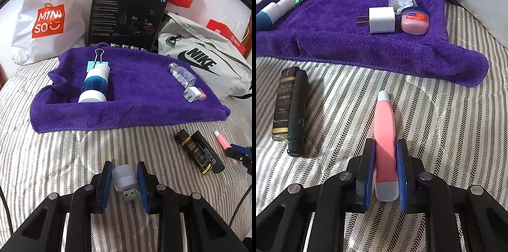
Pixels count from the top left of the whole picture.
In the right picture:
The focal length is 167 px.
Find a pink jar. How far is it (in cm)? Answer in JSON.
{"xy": [414, 21], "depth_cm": 16.9}
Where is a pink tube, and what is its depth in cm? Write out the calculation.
Pixel: (385, 134)
Opposite edges: (375, 146), (395, 145)
Span in the image = √((395 − 375)² + (146 − 145)²) = 20 px
Actual span ≈ 1.5 cm
Depth = focal length × actual span / span in the image = 167 × 1.5 / 20 = 12.5 cm
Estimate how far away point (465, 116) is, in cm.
13.7
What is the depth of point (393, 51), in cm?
13.1
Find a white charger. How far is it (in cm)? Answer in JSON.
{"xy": [382, 20], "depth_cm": 16.6}
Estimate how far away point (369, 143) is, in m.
0.111
